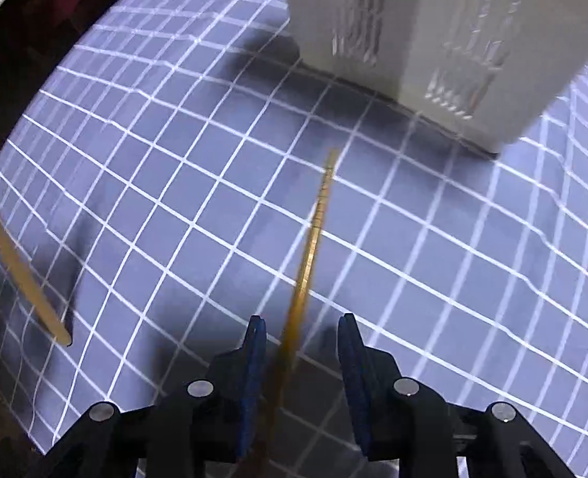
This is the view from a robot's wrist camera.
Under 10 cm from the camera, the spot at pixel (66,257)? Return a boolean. false
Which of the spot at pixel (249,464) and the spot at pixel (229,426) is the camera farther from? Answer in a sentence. Comparing the spot at pixel (249,464) with the spot at pixel (229,426), the object at greater depth is the spot at pixel (249,464).
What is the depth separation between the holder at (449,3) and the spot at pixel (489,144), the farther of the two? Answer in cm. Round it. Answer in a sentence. The difference in camera distance, the spot at pixel (489,144) minus the holder at (449,3), is 6 cm.
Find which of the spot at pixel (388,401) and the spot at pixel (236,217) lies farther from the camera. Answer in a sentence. Given the spot at pixel (388,401) and the spot at pixel (236,217), the farther one from the lens is the spot at pixel (236,217).
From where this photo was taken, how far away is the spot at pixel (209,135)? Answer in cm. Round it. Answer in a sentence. Looking through the camera, the spot at pixel (209,135) is about 18 cm away.
